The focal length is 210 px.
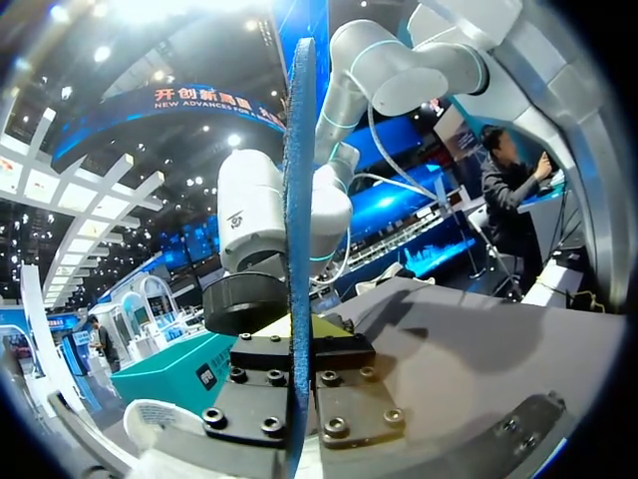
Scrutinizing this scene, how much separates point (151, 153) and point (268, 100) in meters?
3.12

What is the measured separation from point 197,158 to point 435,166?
17.115 feet

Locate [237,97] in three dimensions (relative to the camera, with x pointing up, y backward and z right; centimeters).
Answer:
(300.7, -355.5, -157.4)

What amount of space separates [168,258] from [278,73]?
253.23 inches

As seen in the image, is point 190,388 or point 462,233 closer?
point 190,388

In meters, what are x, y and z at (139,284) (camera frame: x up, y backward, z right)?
(-1.202, -4.058, -4.519)

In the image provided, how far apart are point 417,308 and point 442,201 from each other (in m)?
1.94

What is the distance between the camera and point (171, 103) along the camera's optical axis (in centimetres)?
227.0

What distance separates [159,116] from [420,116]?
6.47 m

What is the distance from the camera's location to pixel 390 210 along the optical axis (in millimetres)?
2267

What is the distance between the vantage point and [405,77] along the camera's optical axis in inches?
8.72

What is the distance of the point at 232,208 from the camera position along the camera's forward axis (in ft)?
0.75

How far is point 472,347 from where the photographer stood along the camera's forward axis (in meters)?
0.20

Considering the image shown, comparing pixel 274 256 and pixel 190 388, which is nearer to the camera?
pixel 274 256

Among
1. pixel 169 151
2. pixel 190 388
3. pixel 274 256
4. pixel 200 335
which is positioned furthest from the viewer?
pixel 169 151

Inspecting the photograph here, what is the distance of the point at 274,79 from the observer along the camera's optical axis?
3729 mm

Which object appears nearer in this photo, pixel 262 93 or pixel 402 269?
pixel 402 269

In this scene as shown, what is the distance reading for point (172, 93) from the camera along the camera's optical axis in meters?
2.26

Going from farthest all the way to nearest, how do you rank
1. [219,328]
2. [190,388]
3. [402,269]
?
[402,269], [190,388], [219,328]

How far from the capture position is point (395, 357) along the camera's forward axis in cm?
30.3

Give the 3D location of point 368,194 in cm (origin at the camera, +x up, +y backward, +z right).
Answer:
(50.5, -229.2, 63.8)

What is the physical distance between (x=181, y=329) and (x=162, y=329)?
515 mm

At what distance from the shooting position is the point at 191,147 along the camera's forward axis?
4.22 metres
